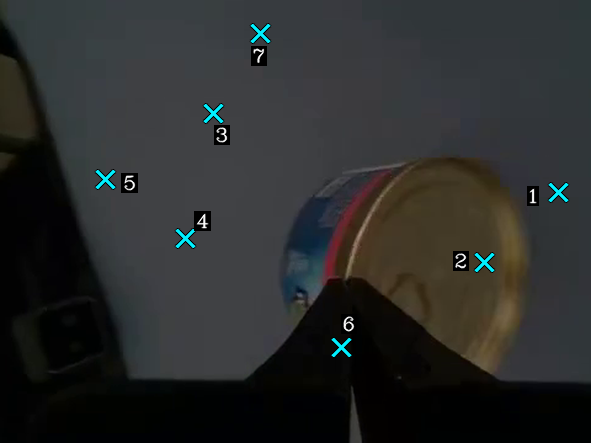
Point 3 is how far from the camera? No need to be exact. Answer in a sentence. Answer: Point 3 is at a depth of 23 cm.
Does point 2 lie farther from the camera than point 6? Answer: Yep
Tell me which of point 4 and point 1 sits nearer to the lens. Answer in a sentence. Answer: Out of point 4 and point 1, closest to the camera is point 1.
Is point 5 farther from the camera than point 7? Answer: Yep
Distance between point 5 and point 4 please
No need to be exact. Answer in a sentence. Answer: The distance from point 5 to point 4 is 8 cm.
